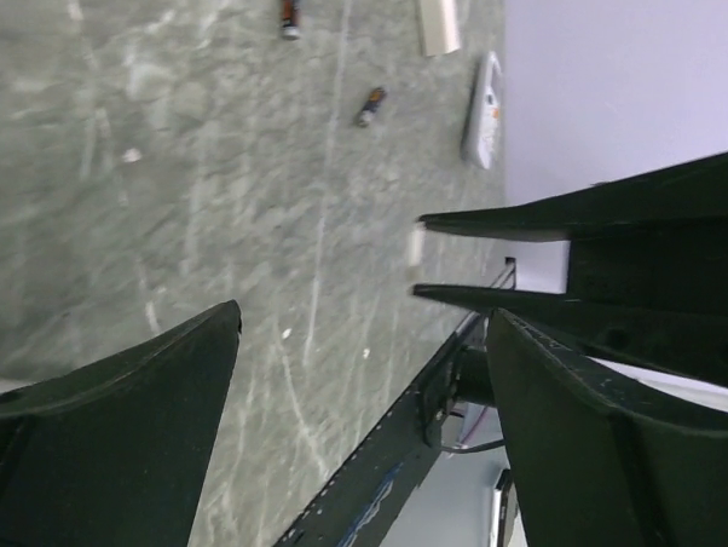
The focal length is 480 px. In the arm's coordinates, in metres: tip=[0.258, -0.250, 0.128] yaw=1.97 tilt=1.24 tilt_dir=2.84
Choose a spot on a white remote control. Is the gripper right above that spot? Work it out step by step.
White remote control: pixel (483, 130)
Where the gripper would land: (132, 288)
Gap right in the image ≈ 0.404 m
Gap up in the image ≈ 0.136 m
Image right, in the arm's axes = (cos(yaw), sin(yaw)) = (cos(1.97), sin(1.97)) = (-0.389, 0.921)
Image up, in the arm's axes = (-sin(yaw), cos(yaw)) = (-0.921, -0.389)
Move = gap right × image right + gap up × image up = 0.404 × (-0.389, 0.921) + 0.136 × (-0.921, -0.389) = (-0.282, 0.319) m
Goal = tip + move = (0.258, -0.250) + (-0.282, 0.319) = (-0.024, 0.069) m
Length of the move = √((-0.282)² + 0.319²) = 0.426 m
Lined up (within 0.02 m)? 0.426 ≥ 0.02, so no
